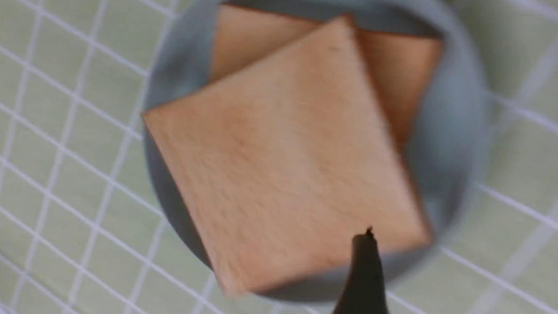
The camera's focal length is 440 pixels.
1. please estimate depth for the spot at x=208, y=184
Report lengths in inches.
10.2 in
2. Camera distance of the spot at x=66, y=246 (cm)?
36.4 cm
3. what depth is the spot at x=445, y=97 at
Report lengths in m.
0.230 m
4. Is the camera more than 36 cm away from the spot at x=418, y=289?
no
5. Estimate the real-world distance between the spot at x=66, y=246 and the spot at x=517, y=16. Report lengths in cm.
35.2 cm
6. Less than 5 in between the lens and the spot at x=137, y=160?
no
